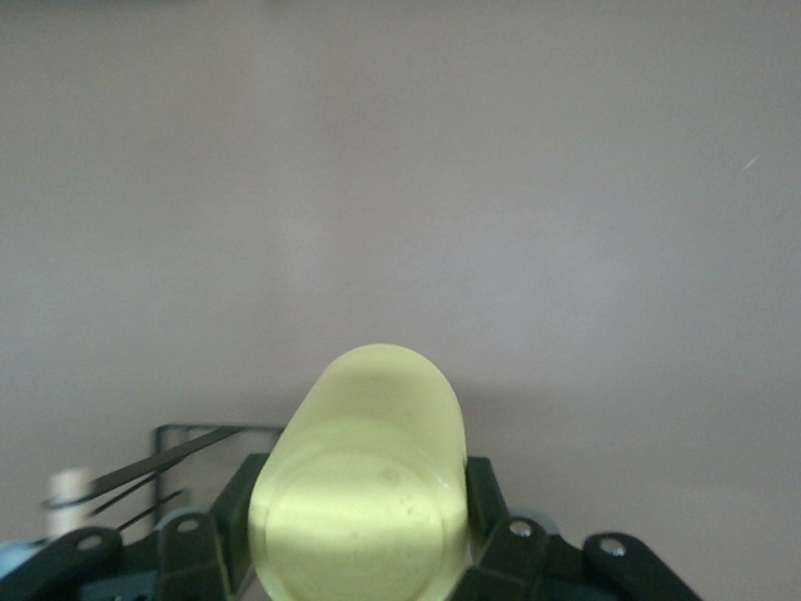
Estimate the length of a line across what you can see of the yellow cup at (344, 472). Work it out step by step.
Actual size ≈ 5.3 cm
Edges: (260, 472), (463, 472)
Apparent size = 463 - 260 = 203 px
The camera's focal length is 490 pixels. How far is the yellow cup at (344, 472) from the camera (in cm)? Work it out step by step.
Depth = focal length · actual size / apparent size = 490 · 5.3 / 203 = 12.8 cm
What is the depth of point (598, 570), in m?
0.099
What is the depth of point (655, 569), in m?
0.097
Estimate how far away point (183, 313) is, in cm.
41.0
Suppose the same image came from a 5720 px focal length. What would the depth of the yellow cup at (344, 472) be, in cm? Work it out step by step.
Depth = focal length · actual size / apparent size = 5720 · 5.3 / 203 = 149.3 cm
